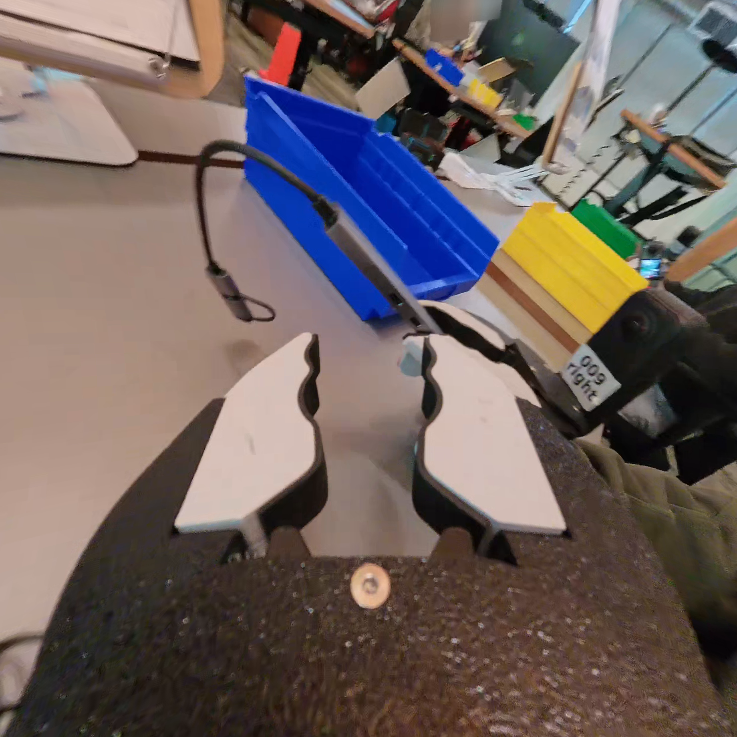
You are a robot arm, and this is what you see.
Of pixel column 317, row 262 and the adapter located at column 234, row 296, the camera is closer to the adapter located at column 234, row 296.
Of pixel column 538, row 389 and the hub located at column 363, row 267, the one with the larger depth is pixel column 538, row 389.
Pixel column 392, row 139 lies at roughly 46.9 cm from the camera.
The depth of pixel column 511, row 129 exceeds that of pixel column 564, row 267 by 281.7 cm.
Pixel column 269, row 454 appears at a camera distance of 7.5 cm.
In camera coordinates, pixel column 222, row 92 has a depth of 222.6 cm.
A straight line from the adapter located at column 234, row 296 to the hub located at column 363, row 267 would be 12.5 cm long.
